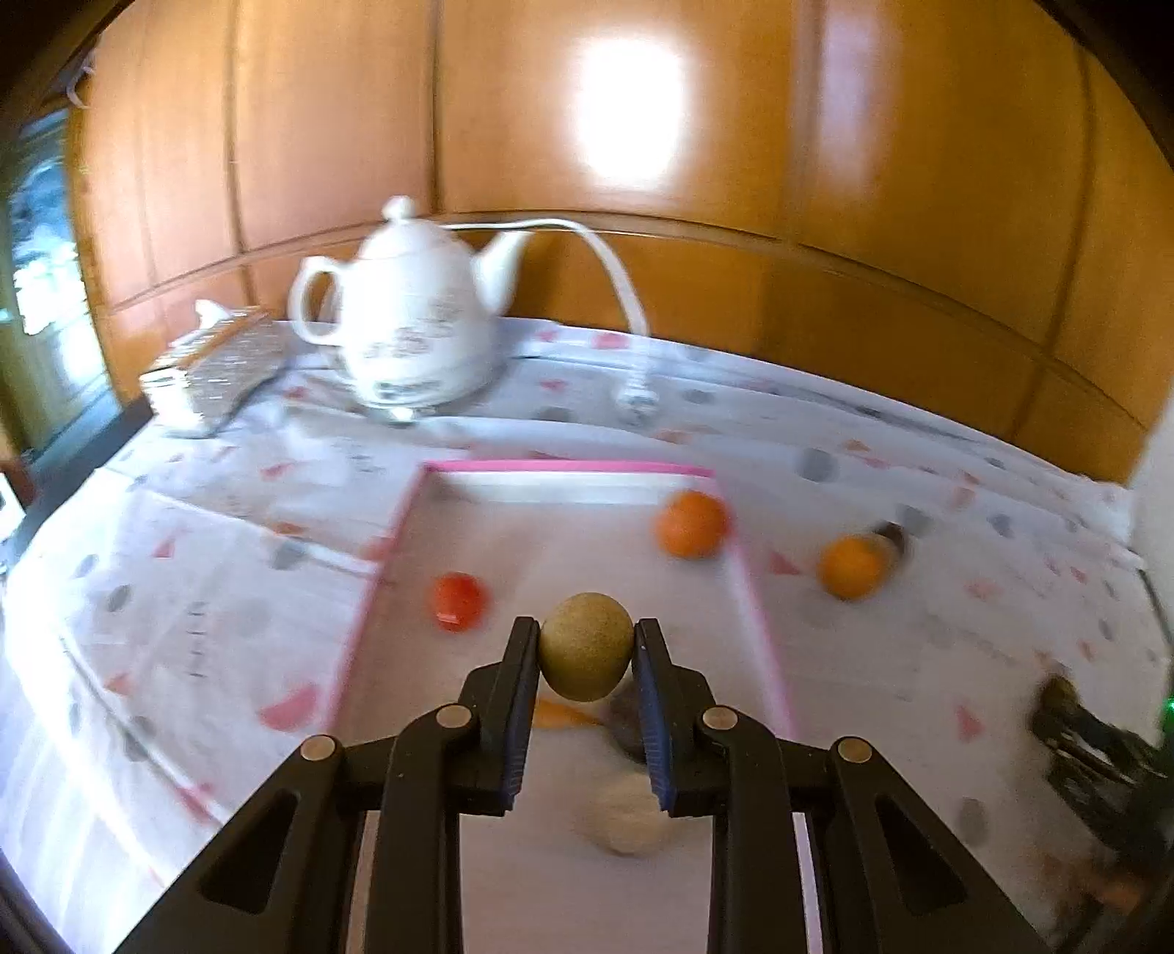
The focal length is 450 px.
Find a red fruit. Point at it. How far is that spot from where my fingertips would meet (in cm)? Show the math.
Where the fingertips would meet: at (582, 626), depth: about 13.1 cm
Red fruit: at (458, 594), depth: about 20.7 cm
Ahead = object depth - fingertip depth = 20.7 - 13.1 = 7.6 cm
Right of the fingertips: about -5.9 cm
Down from the fingertips: about 0.6 cm
Straight-line distance = sqrt(ahead^2 + right^2 + down^2) = sqrt(7.6^2 + (-5.9)^2 + 0.6^2) = 9.6 cm
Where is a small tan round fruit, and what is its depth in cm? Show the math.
Position in the image: (585, 641)
Edge pixels: (538, 647), (632, 647)
Size in pixels = 632 - 538 = 94 px
True size: about 2.3 cm
Depth = focal length * true size / size in pixels = 450 * 2.3 / 94 = 11.0 cm
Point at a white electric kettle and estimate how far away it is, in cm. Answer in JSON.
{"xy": [422, 303], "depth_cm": 31.8}
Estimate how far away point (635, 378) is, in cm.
36.8
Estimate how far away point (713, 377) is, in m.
0.43
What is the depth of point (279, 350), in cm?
45.7
